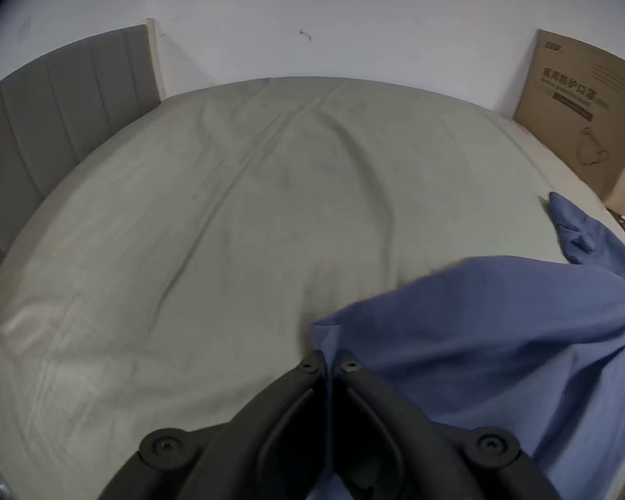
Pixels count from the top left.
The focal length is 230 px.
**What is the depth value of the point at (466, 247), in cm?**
16.6cm

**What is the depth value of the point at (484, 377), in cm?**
10.3cm

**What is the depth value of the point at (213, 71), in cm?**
66.9cm

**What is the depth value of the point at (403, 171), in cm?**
23.7cm

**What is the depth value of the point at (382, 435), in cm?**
5.1cm

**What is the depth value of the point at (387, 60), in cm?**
62.6cm

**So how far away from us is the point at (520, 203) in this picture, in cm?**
21.5cm

